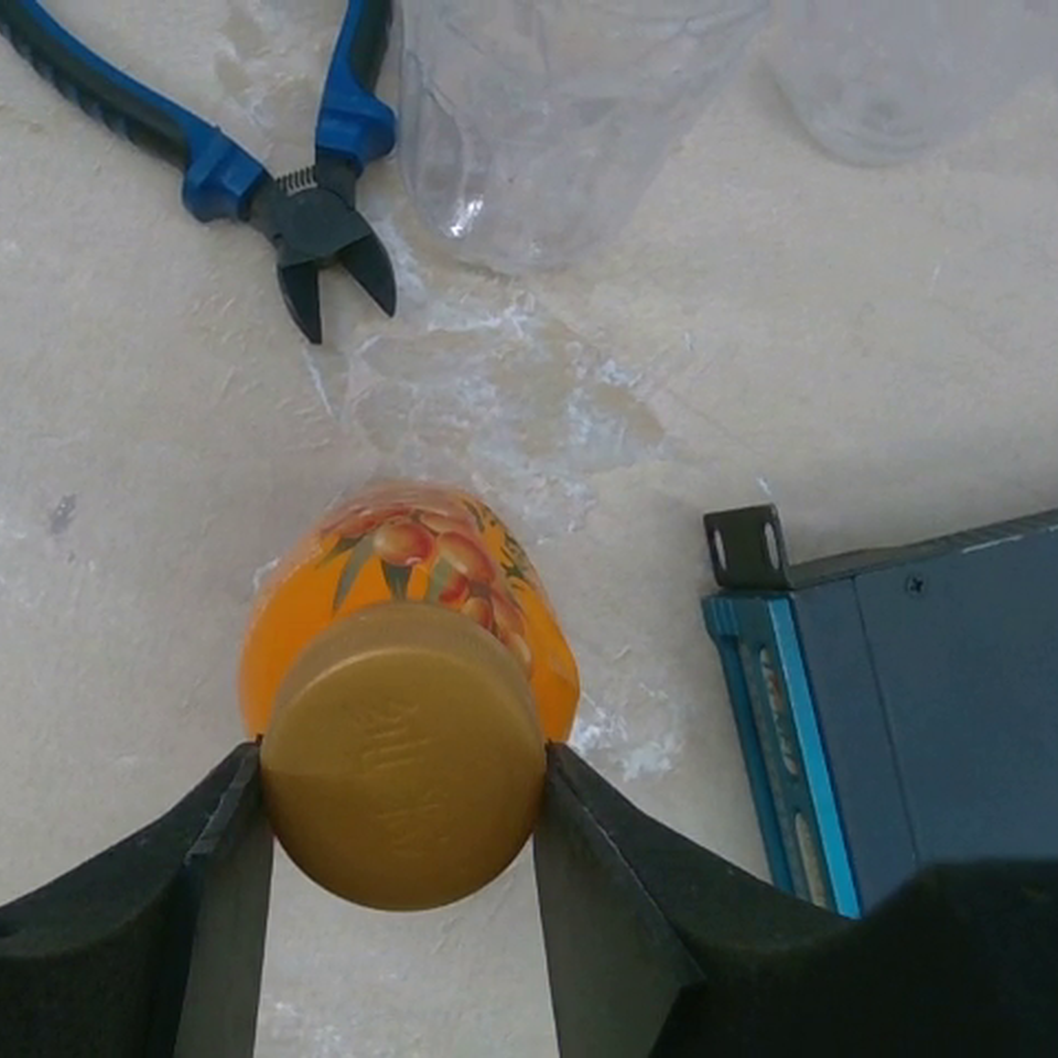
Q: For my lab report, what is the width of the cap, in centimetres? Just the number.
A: 3.6
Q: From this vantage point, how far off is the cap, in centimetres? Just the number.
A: 12.2
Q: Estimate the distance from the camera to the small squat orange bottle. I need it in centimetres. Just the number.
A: 12.1
